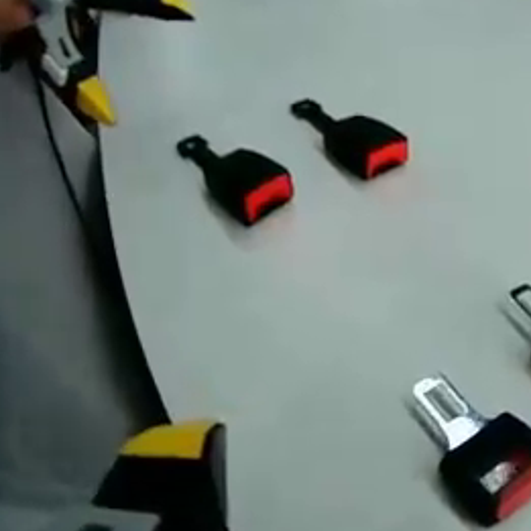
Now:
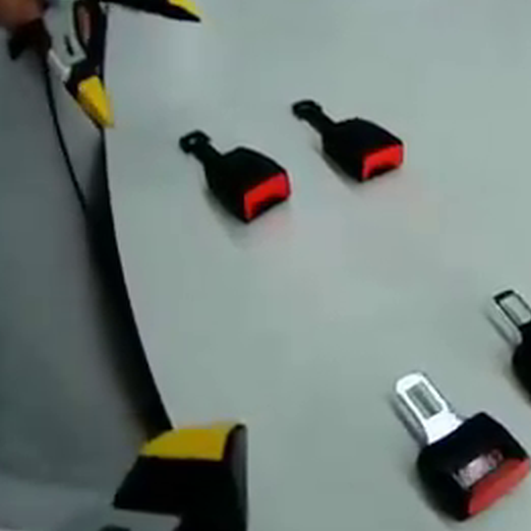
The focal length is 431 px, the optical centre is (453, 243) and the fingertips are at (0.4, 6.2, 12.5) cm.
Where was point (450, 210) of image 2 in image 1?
[458, 205]
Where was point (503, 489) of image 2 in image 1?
out of view
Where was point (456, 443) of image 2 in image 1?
[479, 446]
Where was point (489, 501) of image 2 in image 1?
[517, 505]
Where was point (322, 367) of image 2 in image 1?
[334, 372]
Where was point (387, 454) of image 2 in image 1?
[407, 460]
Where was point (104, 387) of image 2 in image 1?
[106, 397]
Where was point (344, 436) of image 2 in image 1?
[361, 443]
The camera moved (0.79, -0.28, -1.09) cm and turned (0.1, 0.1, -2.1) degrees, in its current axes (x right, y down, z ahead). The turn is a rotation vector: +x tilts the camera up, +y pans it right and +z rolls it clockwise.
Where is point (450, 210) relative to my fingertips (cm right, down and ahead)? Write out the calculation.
In image 1: (458, 205)
Lens distortion: small
Corrected for the turn = (458, 205) rotated by (-0.1, -0.1, 2.1) degrees = (459, 206)
Parallax in x = 459 − 450 = 9 px, too small to triangulate
Estimated depth ≈ 37.4 cm
Right of the camera = (x − centre x) × depth ÷ focal length = (450 − 453) × 37.4 ÷ 431 = -0.3 cm
Down from the camera = (y − centre y) × depth ÷ focal length = (210 − 243) × 37.4 ÷ 431 = -2.9 cm
Offset = (right, down, depth) − fingertips = (-0.3, -2.9, 37.4) − (0.4, 6.2, 12.5) = (-0.7, -9.1, 24.9) cm
Would closing now pinch that exact spot? no
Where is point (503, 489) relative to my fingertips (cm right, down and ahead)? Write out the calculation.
In image 1: out of view, so can't triangulate
Estimated depth ≈ 20.0 cm
Right of the camera ≈ 2.6 cm
Down from the camera ≈ 13.0 cm
Offset = (right, down, depth) − fingertips = (2.6, 13.0, 20.0) − (0.4, 6.2, 12.5) = (2.2, 6.8, 7.5) cm
Would closing now pinch that exact spot? no
